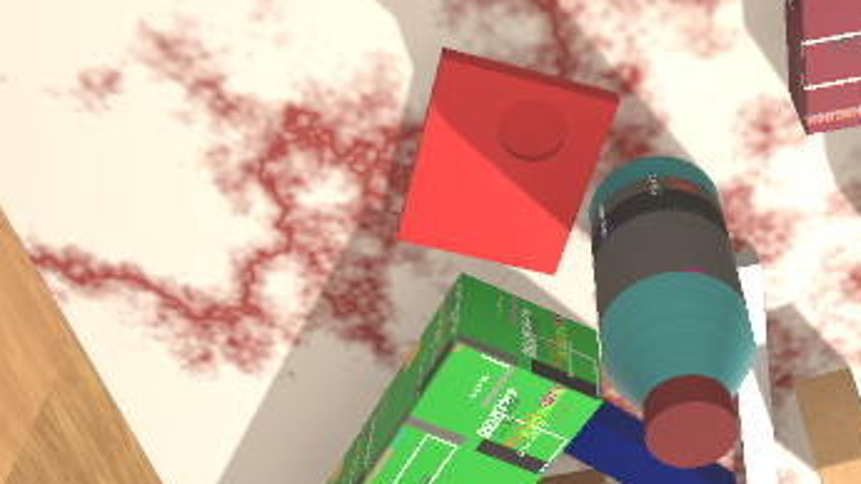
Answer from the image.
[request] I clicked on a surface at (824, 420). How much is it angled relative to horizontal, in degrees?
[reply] 90
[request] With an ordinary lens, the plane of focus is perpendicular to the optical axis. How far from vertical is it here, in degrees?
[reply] 55
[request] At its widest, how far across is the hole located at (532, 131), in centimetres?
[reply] 2.7
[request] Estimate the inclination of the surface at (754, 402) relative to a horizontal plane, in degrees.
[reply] 1
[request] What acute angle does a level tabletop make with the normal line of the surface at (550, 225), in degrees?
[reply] 90
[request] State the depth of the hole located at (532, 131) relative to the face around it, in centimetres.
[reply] 0.4
